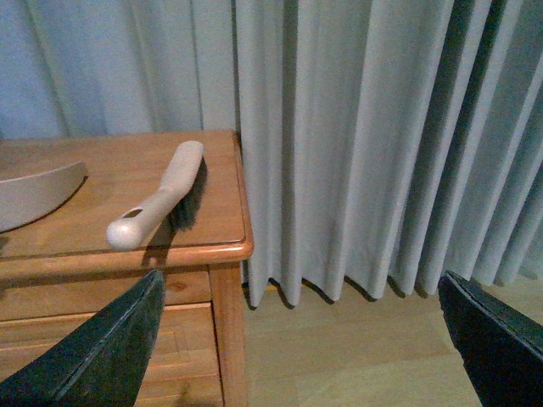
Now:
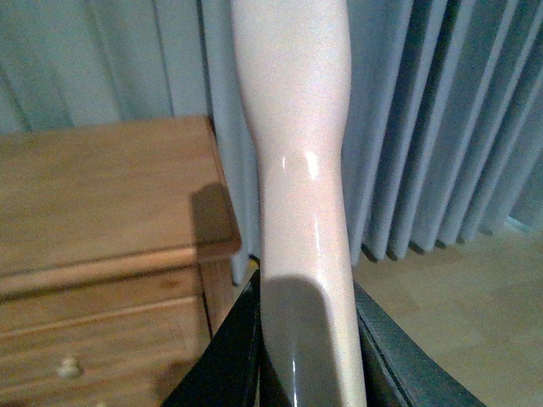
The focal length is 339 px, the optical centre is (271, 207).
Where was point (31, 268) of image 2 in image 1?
[41, 254]
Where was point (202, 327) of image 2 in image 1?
[209, 340]
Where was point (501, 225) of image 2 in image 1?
out of view
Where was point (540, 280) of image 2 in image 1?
out of view
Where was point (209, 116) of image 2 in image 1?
[237, 131]
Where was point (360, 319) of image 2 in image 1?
on the gripper
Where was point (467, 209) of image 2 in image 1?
[506, 247]
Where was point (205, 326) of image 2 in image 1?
[212, 338]
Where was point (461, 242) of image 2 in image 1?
[500, 284]
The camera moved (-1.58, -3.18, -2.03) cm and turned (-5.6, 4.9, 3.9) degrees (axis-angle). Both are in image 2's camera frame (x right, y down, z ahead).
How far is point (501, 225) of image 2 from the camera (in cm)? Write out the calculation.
Match in image 1: out of view, so can't triangulate
Estimated depth ≈ 116.5 cm
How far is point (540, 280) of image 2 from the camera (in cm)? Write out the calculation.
Match in image 1: out of view, so can't triangulate
Estimated depth ≈ 104.7 cm
